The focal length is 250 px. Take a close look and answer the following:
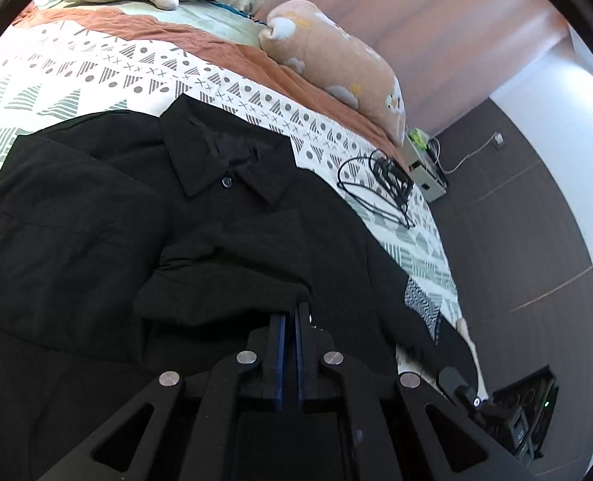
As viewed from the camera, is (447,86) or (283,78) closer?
(283,78)

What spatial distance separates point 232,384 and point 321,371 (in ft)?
0.095

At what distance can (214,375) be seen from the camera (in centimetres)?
6.4

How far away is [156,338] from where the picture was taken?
15.8 cm

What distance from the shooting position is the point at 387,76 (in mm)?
710

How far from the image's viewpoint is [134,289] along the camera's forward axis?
156 mm

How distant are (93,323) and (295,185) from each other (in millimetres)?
292

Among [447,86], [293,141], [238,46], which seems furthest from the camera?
[447,86]

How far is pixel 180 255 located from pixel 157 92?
0.941ft

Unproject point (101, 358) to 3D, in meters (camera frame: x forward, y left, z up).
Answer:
(0.125, 0.142, -0.086)

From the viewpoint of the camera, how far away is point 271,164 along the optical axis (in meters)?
0.327

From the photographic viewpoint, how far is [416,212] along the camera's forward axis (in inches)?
25.53

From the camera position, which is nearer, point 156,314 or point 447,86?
point 156,314

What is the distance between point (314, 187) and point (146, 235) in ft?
0.840

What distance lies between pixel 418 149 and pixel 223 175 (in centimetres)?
142.4

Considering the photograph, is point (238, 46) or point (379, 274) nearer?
point (379, 274)

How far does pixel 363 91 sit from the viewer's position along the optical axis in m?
0.699

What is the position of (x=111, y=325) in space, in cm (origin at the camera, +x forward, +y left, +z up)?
(13.4, 13.2, -6.1)

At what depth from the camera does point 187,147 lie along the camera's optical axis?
248mm

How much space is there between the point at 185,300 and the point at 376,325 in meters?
0.270

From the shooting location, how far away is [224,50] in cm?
45.1

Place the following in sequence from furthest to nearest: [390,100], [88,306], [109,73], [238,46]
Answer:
[390,100], [238,46], [109,73], [88,306]

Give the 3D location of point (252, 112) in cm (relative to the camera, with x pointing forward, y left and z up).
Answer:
(39.2, 7.5, 22.5)
